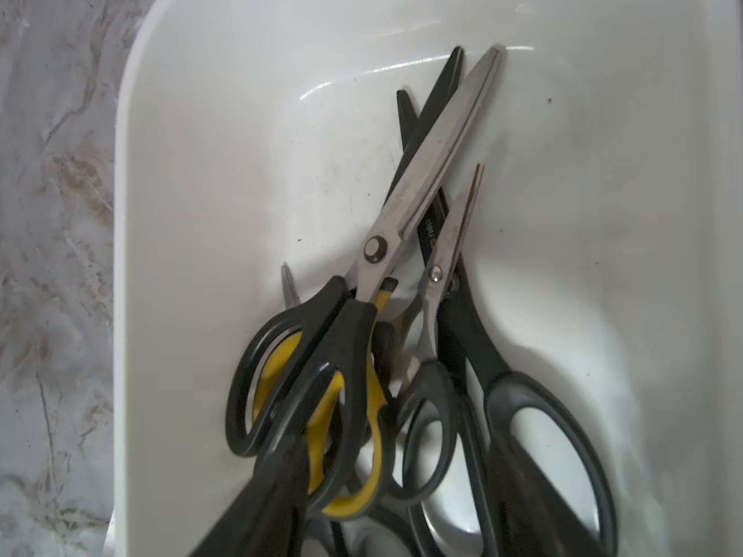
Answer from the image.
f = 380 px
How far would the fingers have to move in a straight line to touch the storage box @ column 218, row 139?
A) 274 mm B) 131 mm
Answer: B) 131 mm
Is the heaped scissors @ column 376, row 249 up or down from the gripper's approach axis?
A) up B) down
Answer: A) up
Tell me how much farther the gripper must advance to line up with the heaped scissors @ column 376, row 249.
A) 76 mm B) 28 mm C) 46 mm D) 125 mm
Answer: C) 46 mm
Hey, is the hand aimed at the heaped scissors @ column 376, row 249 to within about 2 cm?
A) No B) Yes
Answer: A) No
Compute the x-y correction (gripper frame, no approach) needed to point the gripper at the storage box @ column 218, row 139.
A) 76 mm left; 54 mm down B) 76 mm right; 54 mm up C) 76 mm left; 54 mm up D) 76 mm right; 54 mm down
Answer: C) 76 mm left; 54 mm up
